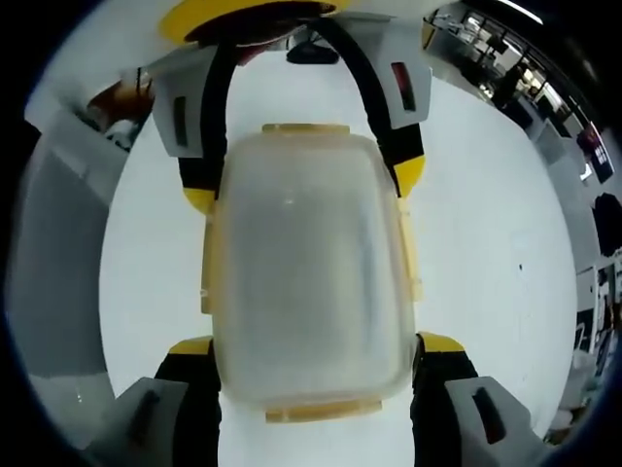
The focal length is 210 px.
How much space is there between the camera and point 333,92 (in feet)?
0.829

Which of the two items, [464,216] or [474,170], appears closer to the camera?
[464,216]

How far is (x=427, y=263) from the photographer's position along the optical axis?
0.607 feet

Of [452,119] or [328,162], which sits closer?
[328,162]

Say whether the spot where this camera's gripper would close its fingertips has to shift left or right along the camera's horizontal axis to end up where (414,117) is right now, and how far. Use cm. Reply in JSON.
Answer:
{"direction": "right", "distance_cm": 3.3}

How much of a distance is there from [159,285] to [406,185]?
8.66 inches

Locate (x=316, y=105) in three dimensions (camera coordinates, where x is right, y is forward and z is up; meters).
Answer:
(0.004, 0.238, 0.181)

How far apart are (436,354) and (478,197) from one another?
0.264m

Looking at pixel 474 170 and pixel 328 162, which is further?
pixel 474 170

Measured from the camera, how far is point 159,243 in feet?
0.540

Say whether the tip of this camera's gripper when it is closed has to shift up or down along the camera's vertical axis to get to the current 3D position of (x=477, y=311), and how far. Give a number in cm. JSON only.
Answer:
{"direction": "down", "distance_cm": 3.1}

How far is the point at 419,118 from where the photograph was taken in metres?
0.071

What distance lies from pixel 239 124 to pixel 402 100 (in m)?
0.217

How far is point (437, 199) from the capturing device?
211mm

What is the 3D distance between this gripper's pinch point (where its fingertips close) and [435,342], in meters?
0.069

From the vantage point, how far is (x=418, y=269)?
0.597 ft

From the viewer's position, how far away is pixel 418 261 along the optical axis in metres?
0.185

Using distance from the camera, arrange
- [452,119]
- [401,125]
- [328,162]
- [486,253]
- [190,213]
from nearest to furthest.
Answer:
1. [401,125]
2. [328,162]
3. [190,213]
4. [486,253]
5. [452,119]

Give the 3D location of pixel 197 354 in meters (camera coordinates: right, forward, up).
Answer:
(-0.052, 0.071, -0.052)

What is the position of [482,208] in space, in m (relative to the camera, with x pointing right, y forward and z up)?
(0.241, 0.219, 0.043)

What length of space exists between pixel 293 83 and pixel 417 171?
27.2 cm

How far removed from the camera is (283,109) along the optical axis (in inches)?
9.05

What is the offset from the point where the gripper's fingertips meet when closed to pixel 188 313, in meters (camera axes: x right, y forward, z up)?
(-0.123, 0.022, -0.012)

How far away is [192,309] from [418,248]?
0.222m

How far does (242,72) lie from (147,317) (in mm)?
393

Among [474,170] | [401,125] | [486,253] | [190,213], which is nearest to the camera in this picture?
[401,125]

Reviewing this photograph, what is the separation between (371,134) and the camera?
22.9 centimetres
